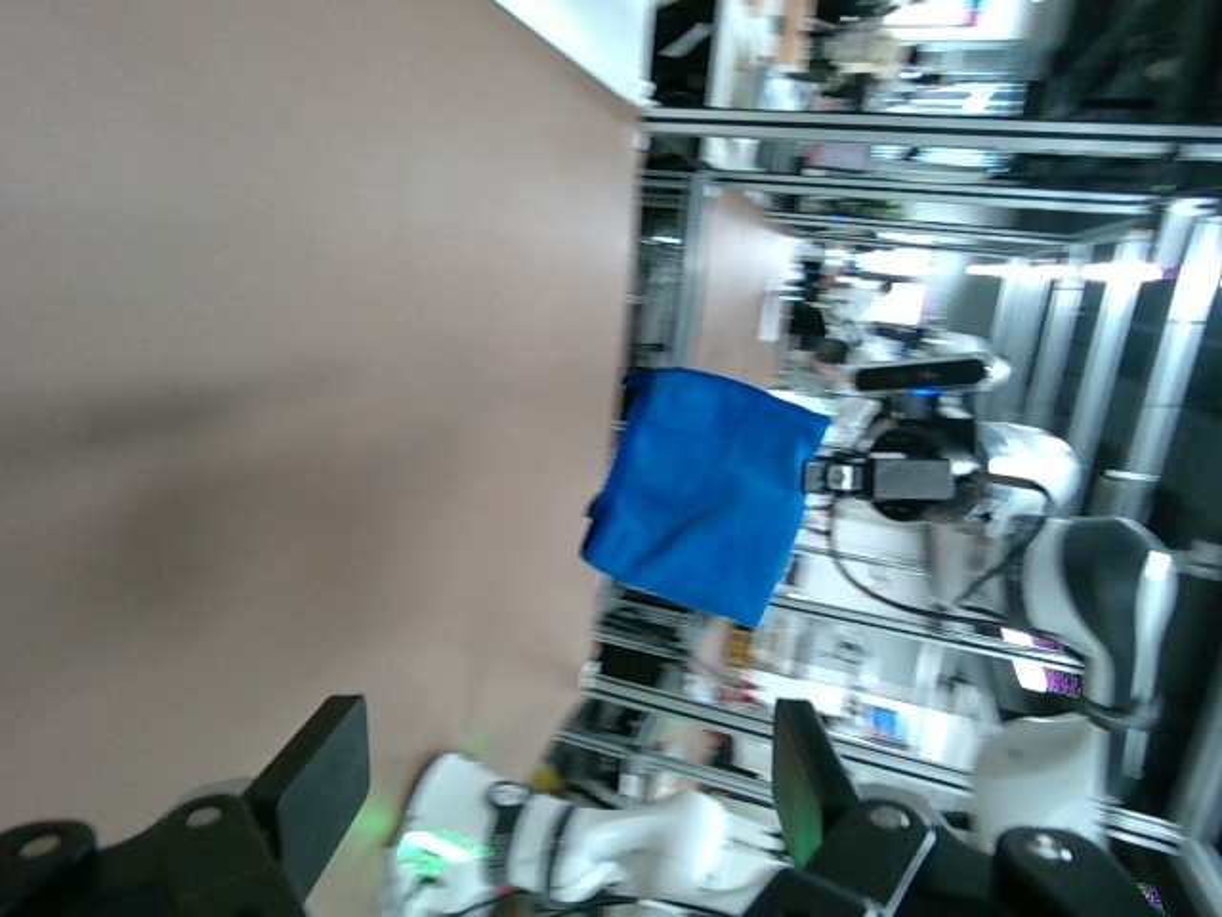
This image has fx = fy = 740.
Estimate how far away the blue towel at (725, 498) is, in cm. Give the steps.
Actual size: about 14.2 cm
Edge pixels: (613, 462), (800, 522)
Apparent size = sqrt((800 - 613)^2 + (522 - 462)^2) = 196 px
Distance from the camera = focal length * actual size / apparent size = 740 * 14.2 / 196 = 53.6 cm
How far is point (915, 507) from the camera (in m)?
0.563
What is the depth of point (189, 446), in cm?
53.5
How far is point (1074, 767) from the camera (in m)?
0.598
